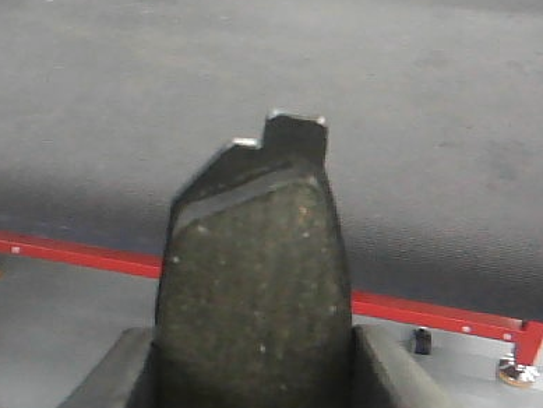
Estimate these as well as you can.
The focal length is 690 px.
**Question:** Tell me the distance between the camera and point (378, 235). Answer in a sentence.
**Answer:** The photo places point (378, 235) at a depth of 61.6 centimeters.

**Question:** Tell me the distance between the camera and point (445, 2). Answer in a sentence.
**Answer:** The photo places point (445, 2) at a depth of 106.9 centimeters.

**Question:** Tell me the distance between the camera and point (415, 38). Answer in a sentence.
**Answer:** The photo places point (415, 38) at a depth of 95.1 centimeters.

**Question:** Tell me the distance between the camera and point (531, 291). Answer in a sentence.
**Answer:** The photo places point (531, 291) at a depth of 59.2 centimeters.

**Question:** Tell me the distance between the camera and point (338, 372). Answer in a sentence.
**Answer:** The photo places point (338, 372) at a depth of 12.1 centimeters.

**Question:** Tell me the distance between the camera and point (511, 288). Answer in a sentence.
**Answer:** The photo places point (511, 288) at a depth of 59.4 centimeters.

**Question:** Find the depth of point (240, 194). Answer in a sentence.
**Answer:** The range from the camera to point (240, 194) is 12.2 centimeters.

